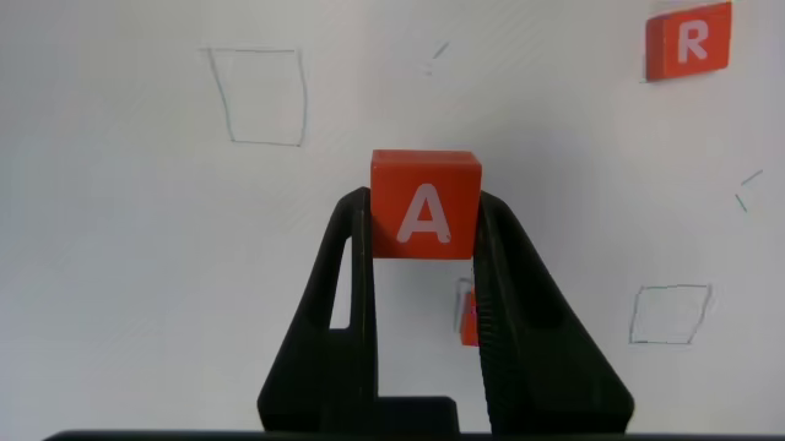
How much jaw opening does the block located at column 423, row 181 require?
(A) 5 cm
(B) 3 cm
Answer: (B)
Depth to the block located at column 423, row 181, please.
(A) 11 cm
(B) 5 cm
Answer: (A)
